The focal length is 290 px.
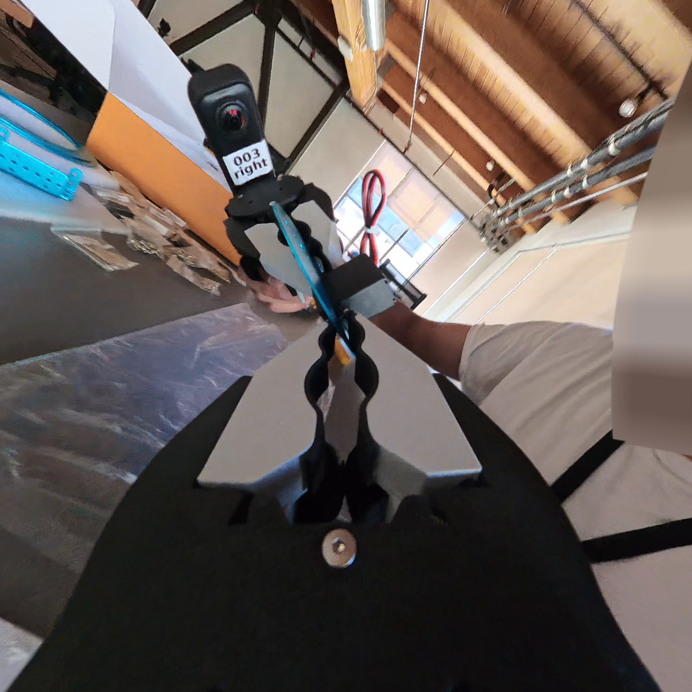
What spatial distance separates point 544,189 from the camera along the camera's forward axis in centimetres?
347.8

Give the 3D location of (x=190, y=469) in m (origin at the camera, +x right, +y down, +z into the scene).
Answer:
(-0.035, 0.028, 0.066)

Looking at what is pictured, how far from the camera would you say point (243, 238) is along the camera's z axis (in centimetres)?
23.5

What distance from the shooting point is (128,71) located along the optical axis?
57.8 centimetres

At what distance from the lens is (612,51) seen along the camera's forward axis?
2.39 m

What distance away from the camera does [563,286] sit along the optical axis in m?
3.19

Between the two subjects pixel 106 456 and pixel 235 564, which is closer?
pixel 235 564

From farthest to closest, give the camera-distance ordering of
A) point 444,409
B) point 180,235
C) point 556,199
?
point 556,199, point 180,235, point 444,409

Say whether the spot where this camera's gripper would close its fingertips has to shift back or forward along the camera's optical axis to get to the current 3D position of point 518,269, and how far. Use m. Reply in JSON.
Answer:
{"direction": "forward", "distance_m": 4.221}

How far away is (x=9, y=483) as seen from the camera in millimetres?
118

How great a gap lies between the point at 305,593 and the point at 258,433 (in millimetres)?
38

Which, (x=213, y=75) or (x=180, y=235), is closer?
(x=213, y=75)

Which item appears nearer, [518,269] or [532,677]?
[532,677]

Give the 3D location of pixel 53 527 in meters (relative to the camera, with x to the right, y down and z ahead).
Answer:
(-0.118, 0.073, 0.117)

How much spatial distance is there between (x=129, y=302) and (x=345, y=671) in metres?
0.28

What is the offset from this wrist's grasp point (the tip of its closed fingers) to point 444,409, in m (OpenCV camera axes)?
(0.028, 0.033, -0.070)

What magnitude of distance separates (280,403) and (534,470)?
0.216 ft

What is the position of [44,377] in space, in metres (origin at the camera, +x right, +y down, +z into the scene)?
(-0.161, 0.017, 0.156)

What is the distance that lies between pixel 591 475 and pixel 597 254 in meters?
3.92

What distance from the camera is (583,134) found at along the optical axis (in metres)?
2.91

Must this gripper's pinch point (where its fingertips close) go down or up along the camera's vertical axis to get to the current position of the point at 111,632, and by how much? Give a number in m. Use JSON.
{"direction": "down", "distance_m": 0.055}

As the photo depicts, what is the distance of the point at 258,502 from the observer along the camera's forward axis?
0.196 feet

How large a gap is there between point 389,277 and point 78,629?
7.993ft

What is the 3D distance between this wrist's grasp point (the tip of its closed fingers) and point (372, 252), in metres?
0.05

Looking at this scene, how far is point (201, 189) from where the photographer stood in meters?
0.43

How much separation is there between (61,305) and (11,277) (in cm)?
2.9

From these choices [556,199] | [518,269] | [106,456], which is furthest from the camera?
[518,269]
